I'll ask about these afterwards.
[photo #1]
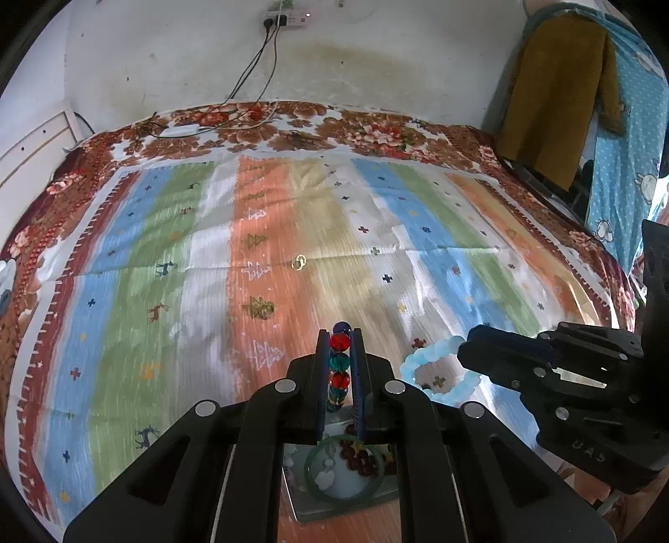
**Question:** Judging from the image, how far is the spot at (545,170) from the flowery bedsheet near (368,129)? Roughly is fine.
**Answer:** 0.77 m

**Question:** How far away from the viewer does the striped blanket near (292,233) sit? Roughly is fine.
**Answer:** 0.42 m

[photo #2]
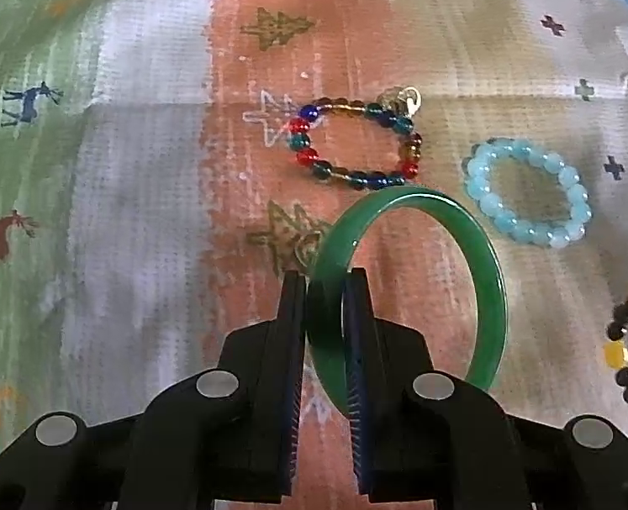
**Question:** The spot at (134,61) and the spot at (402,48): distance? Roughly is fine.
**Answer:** 0.16 m

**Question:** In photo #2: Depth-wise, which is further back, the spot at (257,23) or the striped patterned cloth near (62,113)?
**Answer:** The spot at (257,23)

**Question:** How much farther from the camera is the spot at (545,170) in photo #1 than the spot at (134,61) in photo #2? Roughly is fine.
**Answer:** 0.49 m

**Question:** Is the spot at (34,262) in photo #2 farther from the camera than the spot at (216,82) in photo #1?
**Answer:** Nope

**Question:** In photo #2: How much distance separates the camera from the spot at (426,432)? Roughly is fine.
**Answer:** 0.08 m

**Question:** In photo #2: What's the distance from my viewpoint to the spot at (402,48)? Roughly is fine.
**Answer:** 0.28 m

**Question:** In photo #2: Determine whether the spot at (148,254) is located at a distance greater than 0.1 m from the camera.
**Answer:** Yep

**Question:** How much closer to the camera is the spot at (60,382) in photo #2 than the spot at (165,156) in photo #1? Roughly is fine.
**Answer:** 0.37 m

